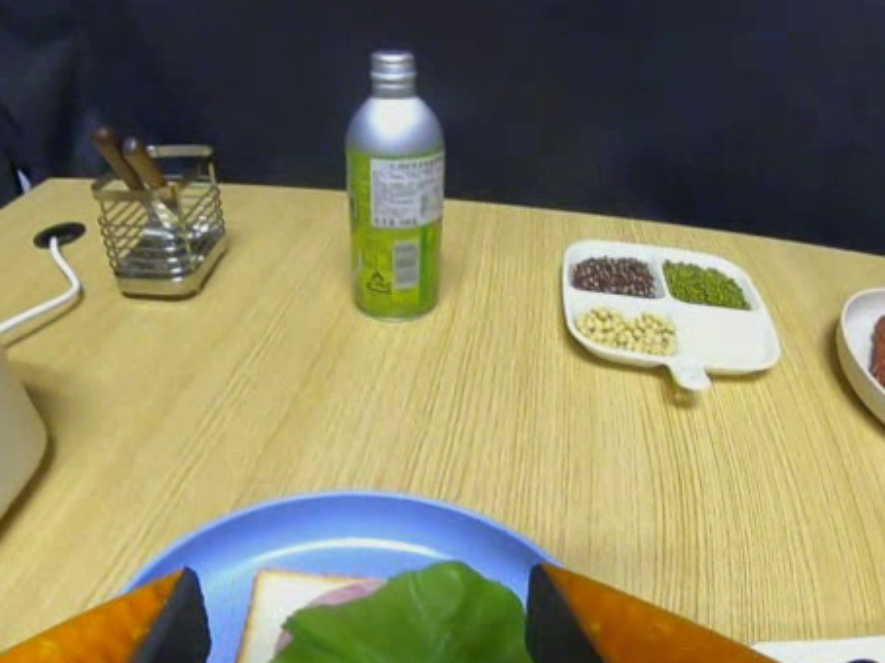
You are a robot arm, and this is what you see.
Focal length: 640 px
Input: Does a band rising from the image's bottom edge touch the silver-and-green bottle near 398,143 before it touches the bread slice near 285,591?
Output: no
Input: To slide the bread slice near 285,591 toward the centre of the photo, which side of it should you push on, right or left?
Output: left
